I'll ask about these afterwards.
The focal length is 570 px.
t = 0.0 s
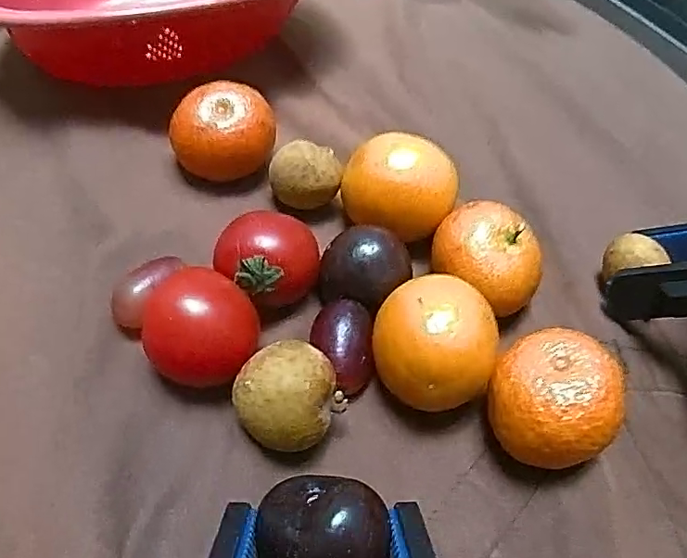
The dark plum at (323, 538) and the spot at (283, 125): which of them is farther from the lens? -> The spot at (283, 125) is the more distant one.
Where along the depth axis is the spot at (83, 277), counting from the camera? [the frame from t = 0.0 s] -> 197 mm.
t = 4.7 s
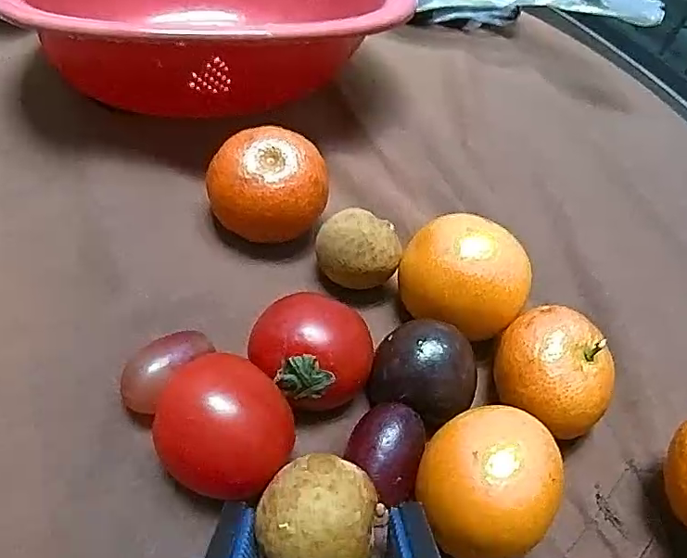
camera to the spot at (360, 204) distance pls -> Roughly 238 mm from the viewpoint.
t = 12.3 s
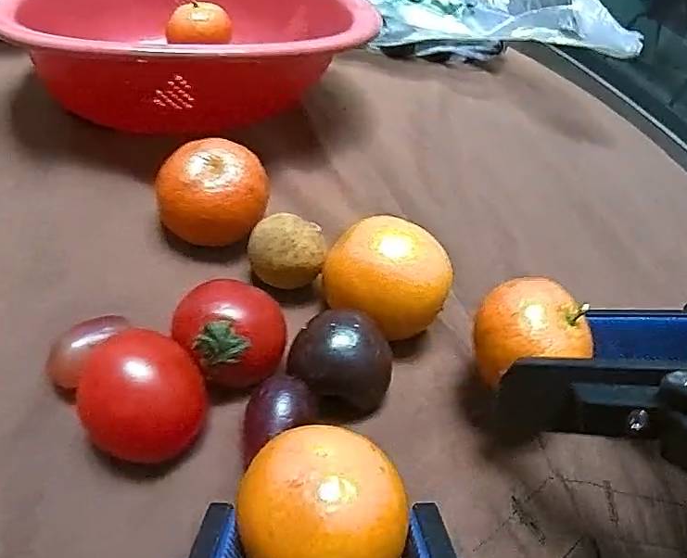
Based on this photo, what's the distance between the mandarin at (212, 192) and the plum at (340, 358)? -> I'd say 83 mm.
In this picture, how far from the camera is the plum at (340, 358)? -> Roughly 166 mm from the viewpoint.
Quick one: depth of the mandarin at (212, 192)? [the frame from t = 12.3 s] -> Its depth is about 205 mm.
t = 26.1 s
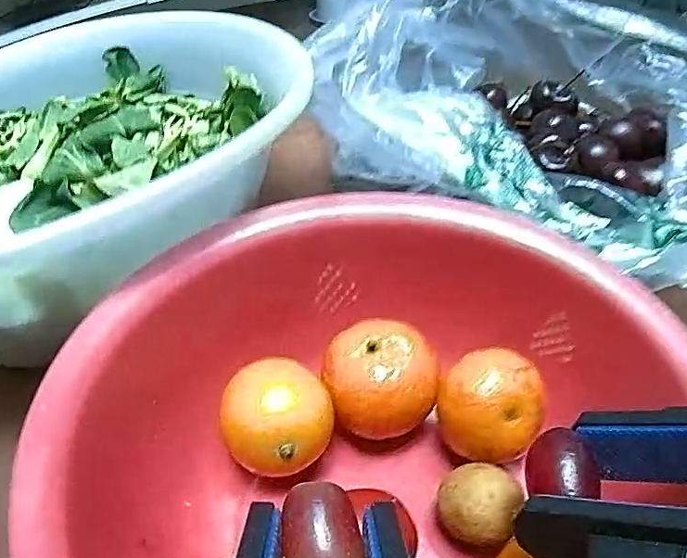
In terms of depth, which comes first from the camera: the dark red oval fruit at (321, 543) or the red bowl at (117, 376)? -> The dark red oval fruit is nearer.
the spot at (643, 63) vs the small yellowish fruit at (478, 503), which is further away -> I think the spot at (643, 63).
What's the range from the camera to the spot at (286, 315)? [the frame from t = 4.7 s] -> Close to 154 mm.
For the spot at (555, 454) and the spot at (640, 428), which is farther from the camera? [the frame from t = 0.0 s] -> The spot at (640, 428), I'd say.
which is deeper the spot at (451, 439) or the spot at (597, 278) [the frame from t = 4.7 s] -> The spot at (597, 278) is the more distant one.
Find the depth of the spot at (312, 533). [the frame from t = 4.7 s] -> The camera is 116 mm from the spot at (312, 533).
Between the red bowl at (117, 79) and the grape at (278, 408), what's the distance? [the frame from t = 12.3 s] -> Somewhere around 169 mm.
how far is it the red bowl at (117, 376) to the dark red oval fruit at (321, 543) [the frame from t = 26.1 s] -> 82 mm or so.
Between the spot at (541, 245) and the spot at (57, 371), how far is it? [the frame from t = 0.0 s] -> Straight line: 198 mm.
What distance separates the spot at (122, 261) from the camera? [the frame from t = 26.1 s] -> Close to 190 mm.
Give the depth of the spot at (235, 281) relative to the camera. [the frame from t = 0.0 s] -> Roughly 177 mm.
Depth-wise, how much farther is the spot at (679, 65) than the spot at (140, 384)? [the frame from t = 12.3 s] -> by 2280 mm
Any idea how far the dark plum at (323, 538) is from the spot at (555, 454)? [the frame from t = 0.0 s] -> Around 79 mm, point to point.
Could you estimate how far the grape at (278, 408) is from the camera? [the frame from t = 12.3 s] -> I'd say 152 mm.
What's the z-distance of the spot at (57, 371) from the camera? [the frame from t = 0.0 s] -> I'd say 171 mm.
